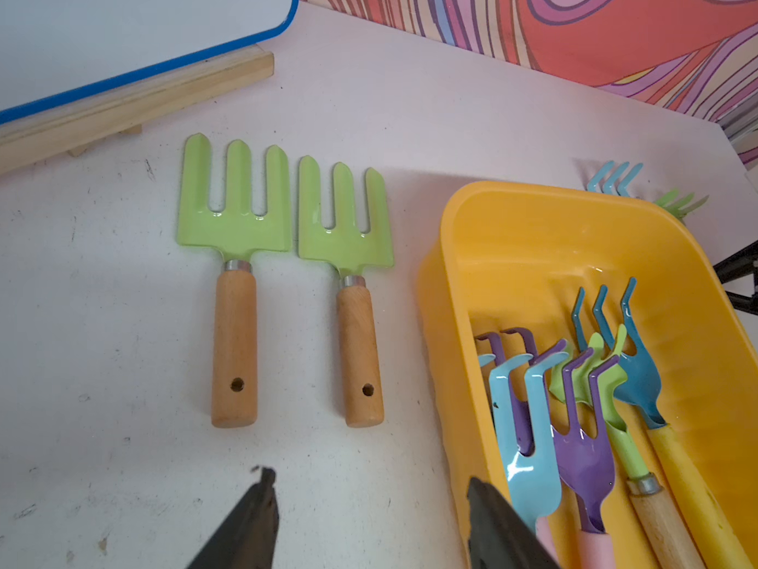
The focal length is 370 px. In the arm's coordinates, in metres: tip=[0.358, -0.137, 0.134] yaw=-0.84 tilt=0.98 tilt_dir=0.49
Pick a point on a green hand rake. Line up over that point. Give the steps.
Green hand rake: pixel (241, 234)
Where the gripper would land: (294, 499)
Gap right in the image: about -0.047 m
Gap up in the image: about 0.143 m
Image right, in the arm's axes = (cos(yaw), sin(yaw)) = (cos(-0.84), sin(-0.84)) = (0.667, -0.745)
Image up, in the arm's axes = (-sin(yaw), cos(yaw)) = (0.745, 0.667)
Move = gap right * image right + gap up * image up = -0.047 * (0.667, -0.745) + 0.143 * (0.745, 0.667) = (0.075, 0.130) m
Target = tip + move = (0.358, -0.137) + (0.075, 0.130) = (0.433, -0.007) m
Length of the move = sqrt(0.075^2 + 0.130^2) = 0.150 m
Lined up to begin with (within 0.02 m)? 0.150 >= 0.02, so no
